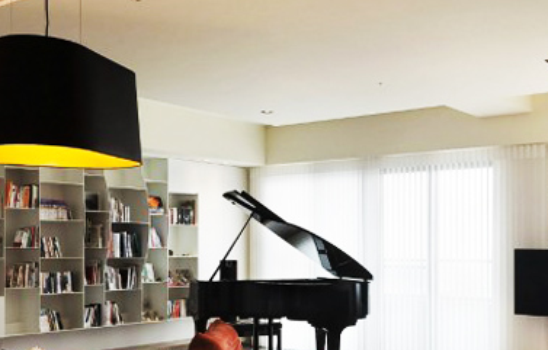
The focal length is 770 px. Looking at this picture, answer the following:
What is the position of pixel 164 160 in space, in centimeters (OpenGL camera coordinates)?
(-128, 17, -935)

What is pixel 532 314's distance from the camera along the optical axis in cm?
780

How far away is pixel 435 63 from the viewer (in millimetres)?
6177

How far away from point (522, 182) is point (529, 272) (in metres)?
0.98

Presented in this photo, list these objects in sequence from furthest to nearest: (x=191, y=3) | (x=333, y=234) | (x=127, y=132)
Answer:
(x=333, y=234) → (x=191, y=3) → (x=127, y=132)

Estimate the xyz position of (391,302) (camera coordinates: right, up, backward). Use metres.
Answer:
(1.42, -1.54, -9.17)

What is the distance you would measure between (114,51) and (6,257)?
2.78m

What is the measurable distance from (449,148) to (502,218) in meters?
1.01

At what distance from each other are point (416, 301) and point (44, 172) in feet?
14.3

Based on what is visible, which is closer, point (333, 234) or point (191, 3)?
point (191, 3)

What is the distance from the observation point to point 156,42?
5824 millimetres

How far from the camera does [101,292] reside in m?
8.50

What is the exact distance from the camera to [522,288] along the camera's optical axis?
788 centimetres

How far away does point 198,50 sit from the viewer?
600cm

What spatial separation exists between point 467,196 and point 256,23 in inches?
166

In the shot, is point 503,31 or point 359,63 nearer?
point 503,31

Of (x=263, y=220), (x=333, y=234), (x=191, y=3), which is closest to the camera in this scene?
(x=191, y=3)

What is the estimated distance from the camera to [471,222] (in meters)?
8.50

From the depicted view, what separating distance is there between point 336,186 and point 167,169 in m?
2.10

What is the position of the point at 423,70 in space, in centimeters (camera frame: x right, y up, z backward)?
(126, 88, -643)

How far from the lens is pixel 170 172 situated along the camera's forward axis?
30.8ft

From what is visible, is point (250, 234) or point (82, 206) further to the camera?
point (250, 234)

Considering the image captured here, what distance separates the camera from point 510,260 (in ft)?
26.7
